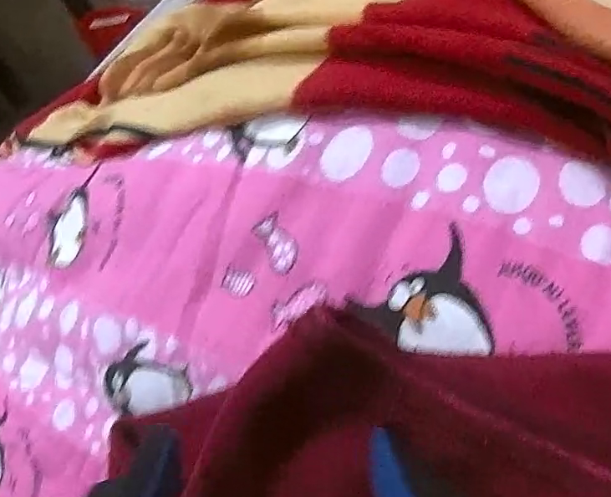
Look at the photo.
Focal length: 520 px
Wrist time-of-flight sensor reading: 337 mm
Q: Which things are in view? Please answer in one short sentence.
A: A pink printed sheet, a dark red cloth, a red and cream fabric, and the tips of a gripper are in view.
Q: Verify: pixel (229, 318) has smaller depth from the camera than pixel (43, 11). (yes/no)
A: Yes
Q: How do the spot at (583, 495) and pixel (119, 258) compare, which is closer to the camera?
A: The spot at (583, 495)
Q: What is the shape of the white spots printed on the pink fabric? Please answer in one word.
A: Round
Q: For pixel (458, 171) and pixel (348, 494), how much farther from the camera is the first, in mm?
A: 46 millimeters
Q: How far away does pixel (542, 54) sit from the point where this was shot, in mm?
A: 155 millimeters
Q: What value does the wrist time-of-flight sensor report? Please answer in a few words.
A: 337 mm
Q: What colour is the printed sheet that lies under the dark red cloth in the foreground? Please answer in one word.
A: Pink
